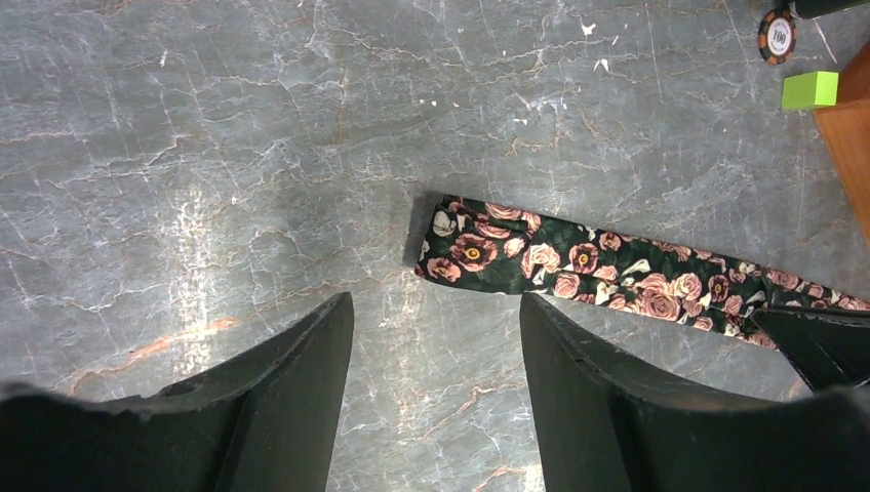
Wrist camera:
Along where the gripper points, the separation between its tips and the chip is 0.262 meters.
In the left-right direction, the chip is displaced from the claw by 0.263 meters to the right.
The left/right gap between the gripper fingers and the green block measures 0.286 meters to the right.
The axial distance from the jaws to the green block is 0.226 meters.
